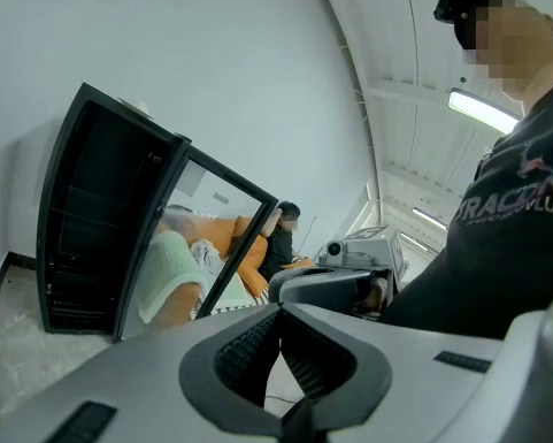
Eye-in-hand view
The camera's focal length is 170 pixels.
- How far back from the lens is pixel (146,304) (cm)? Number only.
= 58.5
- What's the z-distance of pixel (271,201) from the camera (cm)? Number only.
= 54.6
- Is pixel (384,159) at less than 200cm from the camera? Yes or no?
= No
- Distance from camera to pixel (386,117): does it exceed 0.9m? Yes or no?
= Yes
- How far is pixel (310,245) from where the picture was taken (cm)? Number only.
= 274.6
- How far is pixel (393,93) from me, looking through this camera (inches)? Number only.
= 54.0
